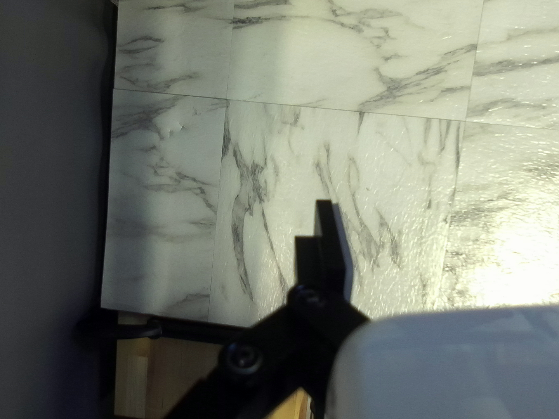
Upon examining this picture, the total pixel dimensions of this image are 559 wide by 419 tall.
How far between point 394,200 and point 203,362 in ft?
1.16

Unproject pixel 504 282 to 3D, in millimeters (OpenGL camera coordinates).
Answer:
(294, -95, -547)

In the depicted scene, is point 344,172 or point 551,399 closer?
point 551,399

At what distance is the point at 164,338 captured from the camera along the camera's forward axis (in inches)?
23.67

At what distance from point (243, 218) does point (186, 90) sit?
18.7 cm

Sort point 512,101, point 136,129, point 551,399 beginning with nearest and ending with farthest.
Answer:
point 551,399 < point 512,101 < point 136,129

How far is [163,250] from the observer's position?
58.7 centimetres

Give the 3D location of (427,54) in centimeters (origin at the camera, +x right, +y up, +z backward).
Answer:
(18.5, 19.4, -53.0)

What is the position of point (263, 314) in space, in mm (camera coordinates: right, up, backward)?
(-22, -147, -582)

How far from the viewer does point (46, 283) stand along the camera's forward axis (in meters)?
0.51

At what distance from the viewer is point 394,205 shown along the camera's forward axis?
1.808 ft

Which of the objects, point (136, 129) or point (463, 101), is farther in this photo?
point (136, 129)

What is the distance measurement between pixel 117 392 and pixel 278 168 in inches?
16.25

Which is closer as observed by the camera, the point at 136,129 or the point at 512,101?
the point at 512,101

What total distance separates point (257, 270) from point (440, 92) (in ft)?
1.09

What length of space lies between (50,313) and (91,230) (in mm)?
119

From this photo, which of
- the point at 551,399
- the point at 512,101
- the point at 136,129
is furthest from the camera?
the point at 136,129

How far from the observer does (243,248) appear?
0.58 m

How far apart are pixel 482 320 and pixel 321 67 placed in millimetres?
511

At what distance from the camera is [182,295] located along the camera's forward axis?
59.0 cm

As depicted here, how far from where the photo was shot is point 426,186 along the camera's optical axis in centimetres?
54.5

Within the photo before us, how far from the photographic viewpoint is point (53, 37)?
472 mm

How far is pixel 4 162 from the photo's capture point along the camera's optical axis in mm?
425
